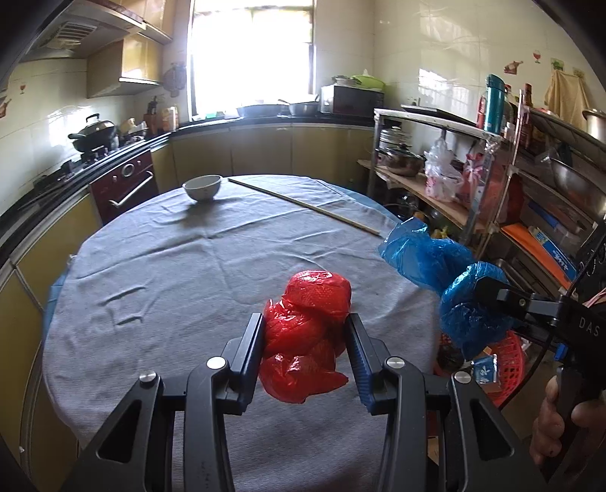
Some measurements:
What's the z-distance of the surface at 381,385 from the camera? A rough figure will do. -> Approx. 7cm.
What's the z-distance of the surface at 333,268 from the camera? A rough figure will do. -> Approx. 39cm.
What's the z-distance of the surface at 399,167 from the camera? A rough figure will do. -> Approx. 93cm.
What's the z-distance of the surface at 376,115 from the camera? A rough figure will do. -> Approx. 93cm.
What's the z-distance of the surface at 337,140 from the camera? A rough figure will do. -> Approx. 151cm.
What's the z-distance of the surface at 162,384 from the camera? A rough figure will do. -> Approx. 6cm.
